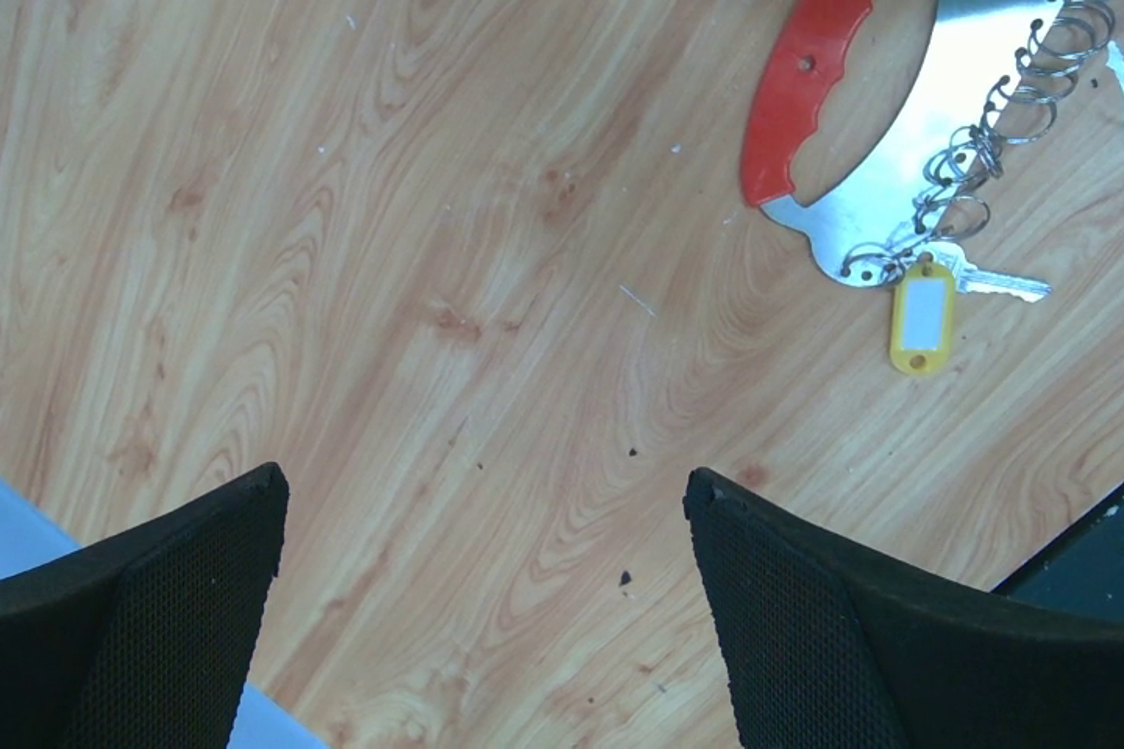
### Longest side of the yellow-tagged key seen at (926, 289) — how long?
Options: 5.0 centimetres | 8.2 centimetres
5.0 centimetres

